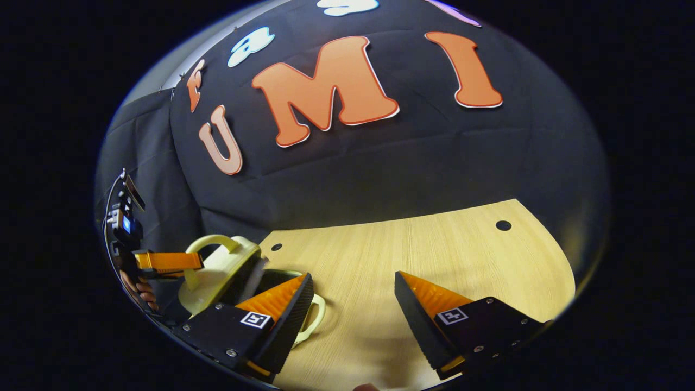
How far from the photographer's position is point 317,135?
1.452ft

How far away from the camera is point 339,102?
373 mm

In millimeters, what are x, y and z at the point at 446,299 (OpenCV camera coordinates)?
(66, 76, 87)

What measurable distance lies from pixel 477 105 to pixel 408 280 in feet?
1.567

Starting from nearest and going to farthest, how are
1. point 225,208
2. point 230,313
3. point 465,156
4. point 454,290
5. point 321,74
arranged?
1. point 230,313
2. point 454,290
3. point 321,74
4. point 465,156
5. point 225,208

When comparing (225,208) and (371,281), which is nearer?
(371,281)

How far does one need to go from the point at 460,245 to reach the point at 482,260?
3.41 inches

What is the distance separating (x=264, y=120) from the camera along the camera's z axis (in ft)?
1.459

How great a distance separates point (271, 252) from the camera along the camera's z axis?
2.062 feet

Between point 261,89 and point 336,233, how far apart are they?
24.42 inches

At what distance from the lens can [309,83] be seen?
0.351 metres

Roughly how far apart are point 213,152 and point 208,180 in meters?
0.177

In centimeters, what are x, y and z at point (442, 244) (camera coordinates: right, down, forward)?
(26.2, 13.7, 42.5)

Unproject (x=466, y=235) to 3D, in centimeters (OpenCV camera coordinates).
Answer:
(33.7, 11.5, 41.3)

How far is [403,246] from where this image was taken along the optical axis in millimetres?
473

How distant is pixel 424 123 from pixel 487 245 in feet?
1.317

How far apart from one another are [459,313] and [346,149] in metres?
0.458

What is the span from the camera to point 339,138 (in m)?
0.436

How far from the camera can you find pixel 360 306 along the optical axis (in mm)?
332

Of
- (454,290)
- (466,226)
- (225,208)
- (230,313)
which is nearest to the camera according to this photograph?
(230,313)

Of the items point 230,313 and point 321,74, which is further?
point 321,74

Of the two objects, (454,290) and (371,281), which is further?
(371,281)

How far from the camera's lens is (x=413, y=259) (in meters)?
0.416
